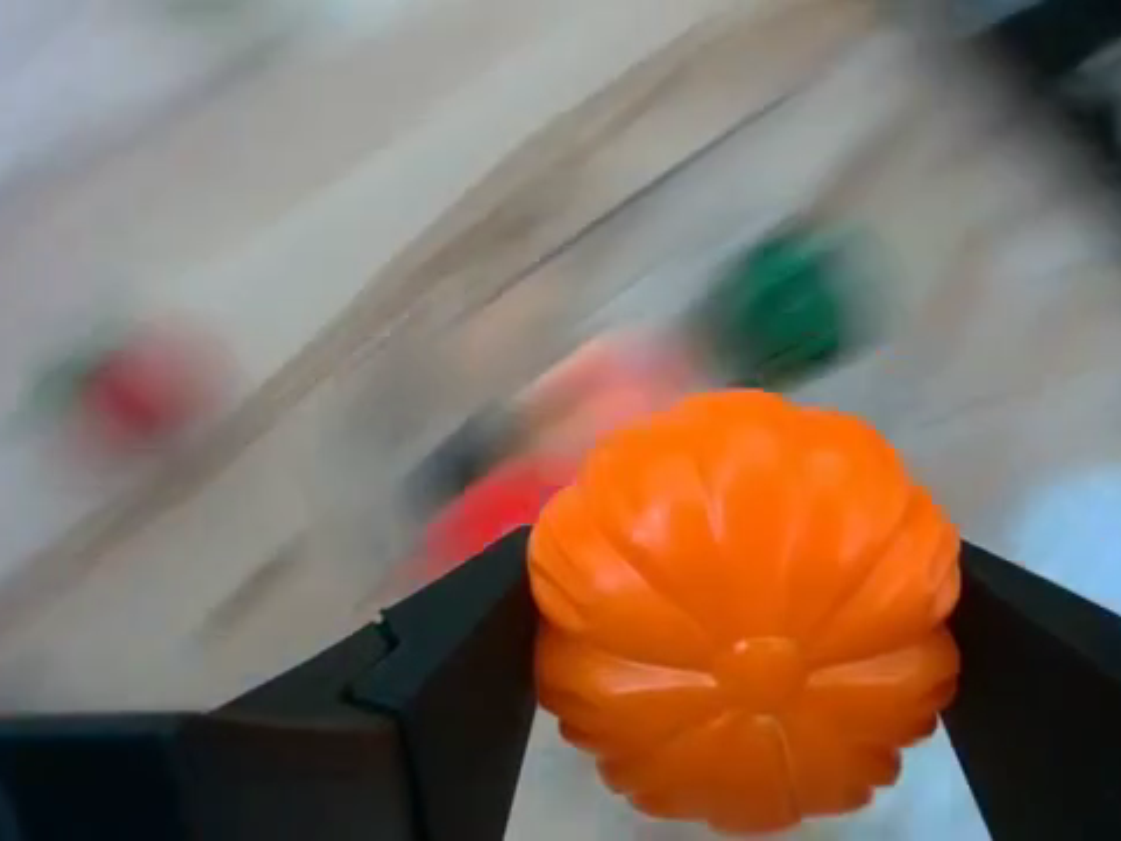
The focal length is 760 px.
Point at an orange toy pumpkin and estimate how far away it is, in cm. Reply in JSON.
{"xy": [748, 610], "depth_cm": 7.6}
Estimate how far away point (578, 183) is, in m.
0.329
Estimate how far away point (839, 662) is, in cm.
7.8
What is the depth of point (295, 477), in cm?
24.8
